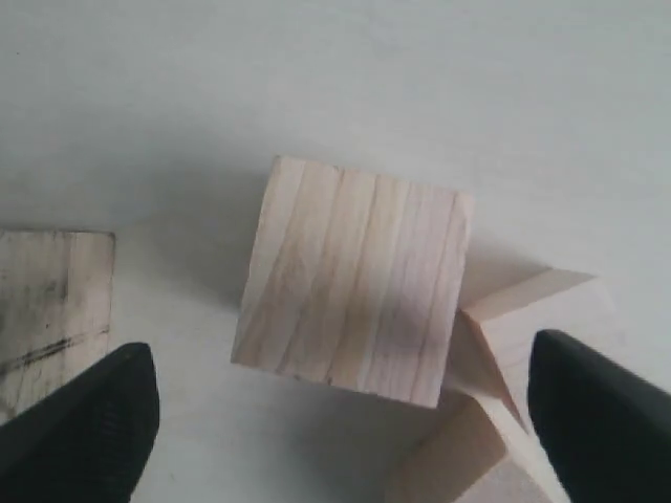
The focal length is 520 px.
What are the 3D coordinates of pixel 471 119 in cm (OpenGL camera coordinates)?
(5.4, 4.4, -20.3)

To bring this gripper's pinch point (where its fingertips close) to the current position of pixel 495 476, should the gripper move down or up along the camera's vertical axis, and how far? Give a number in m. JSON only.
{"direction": "down", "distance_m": 0.036}

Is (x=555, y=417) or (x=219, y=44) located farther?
(x=219, y=44)

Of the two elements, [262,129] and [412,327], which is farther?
[262,129]

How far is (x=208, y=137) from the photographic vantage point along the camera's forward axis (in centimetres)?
21.2

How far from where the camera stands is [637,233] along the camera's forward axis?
0.197m

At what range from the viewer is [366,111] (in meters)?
0.207

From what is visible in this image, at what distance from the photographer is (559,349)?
0.105 m

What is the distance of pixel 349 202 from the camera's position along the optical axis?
0.471 feet

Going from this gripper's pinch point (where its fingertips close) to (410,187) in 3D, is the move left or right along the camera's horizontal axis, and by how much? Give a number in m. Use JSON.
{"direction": "right", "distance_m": 0.020}

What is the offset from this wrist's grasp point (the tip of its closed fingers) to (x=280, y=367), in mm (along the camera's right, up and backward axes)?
(-16, -4, -23)

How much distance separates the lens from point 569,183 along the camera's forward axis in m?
0.200

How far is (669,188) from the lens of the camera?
19.7cm

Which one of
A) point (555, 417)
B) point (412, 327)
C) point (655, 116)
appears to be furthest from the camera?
point (655, 116)

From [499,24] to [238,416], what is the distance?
18.6cm

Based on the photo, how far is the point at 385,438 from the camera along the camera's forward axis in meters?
0.204

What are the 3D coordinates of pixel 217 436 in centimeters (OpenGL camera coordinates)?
(-4.7, -8.3, -21.0)

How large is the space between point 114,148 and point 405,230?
13.6 cm

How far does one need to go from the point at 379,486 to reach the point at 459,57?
17.2cm

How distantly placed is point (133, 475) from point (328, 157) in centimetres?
13.4

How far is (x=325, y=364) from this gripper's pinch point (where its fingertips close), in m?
0.023

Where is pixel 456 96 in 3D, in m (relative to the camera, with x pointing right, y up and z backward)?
(0.048, 0.053, -0.204)

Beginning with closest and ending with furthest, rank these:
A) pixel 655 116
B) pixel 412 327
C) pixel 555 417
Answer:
pixel 555 417, pixel 412 327, pixel 655 116

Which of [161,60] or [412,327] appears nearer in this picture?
[412,327]

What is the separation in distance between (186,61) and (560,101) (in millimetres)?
150

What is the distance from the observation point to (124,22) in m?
0.216

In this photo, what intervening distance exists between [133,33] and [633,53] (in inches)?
7.81
